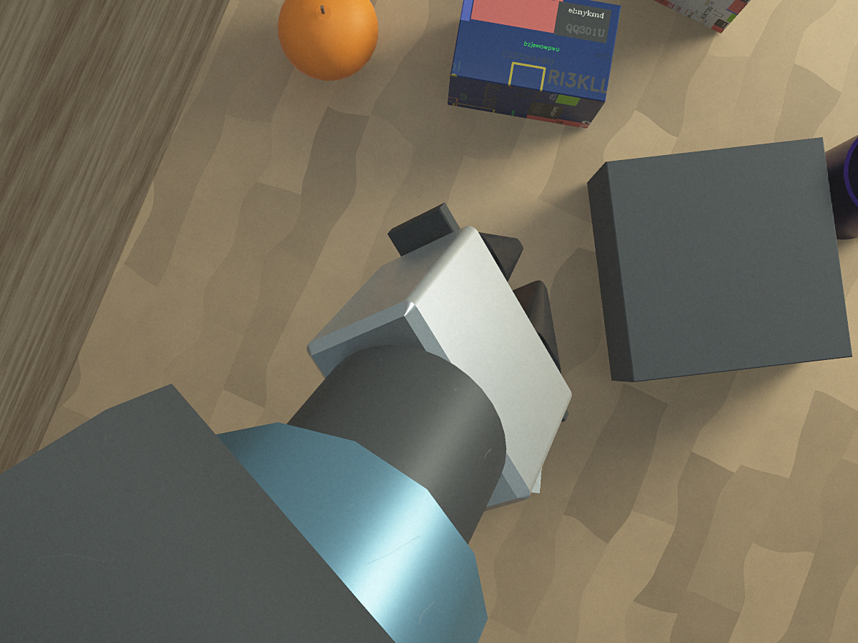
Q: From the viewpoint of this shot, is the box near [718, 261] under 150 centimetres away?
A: yep
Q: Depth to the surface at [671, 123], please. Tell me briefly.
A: About 72.6 centimetres.
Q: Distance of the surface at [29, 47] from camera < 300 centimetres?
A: yep
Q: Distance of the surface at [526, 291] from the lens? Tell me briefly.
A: About 36.8 centimetres.
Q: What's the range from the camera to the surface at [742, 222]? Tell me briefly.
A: Approximately 64.6 centimetres.
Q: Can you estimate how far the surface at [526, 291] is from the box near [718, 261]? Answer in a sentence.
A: It comes to 32.0 centimetres.
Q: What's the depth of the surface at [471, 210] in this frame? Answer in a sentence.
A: The camera is 72.2 centimetres from the surface at [471, 210].
